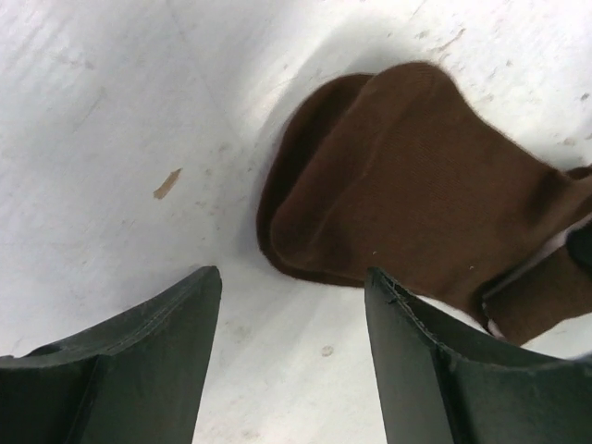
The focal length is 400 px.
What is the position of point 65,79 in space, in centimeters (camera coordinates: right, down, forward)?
(-6.4, -3.9, 11.1)

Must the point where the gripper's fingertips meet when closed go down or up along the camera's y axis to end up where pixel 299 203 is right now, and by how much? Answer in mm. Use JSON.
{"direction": "up", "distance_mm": 25}

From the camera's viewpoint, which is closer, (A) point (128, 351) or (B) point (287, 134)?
(A) point (128, 351)

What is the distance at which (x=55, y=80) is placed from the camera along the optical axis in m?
0.111

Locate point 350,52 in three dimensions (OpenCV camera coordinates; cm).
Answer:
(1.8, -5.7, 13.5)

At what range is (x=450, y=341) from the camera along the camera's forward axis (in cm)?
7.7

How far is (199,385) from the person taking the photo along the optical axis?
0.398ft

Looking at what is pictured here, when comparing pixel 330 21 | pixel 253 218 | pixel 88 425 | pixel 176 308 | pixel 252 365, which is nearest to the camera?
pixel 88 425

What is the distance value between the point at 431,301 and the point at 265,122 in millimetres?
123

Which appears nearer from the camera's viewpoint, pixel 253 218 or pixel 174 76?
pixel 174 76

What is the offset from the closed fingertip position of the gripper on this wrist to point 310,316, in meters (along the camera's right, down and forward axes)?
(0.009, 0.023, 0.028)

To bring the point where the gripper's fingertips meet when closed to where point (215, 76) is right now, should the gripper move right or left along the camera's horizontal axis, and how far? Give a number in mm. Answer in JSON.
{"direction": "left", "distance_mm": 22}

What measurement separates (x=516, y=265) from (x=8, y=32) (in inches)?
8.57

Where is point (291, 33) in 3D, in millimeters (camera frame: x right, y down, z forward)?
(-1, -59, 126)

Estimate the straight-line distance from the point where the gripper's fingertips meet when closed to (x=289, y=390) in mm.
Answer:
77

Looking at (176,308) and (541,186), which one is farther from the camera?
(541,186)

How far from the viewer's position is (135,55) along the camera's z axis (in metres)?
0.114

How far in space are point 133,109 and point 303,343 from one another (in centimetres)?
12.1

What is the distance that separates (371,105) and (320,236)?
52mm

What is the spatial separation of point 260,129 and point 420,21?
67 mm

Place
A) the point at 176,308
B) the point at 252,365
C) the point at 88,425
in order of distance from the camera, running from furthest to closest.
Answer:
the point at 252,365
the point at 176,308
the point at 88,425

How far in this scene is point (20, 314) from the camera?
0.438ft

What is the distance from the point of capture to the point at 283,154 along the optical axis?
0.141m

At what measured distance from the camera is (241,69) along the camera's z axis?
0.412 feet

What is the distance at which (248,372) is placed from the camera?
0.179 meters

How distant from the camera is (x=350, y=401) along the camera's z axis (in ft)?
0.698

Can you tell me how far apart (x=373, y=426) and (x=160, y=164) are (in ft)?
0.629
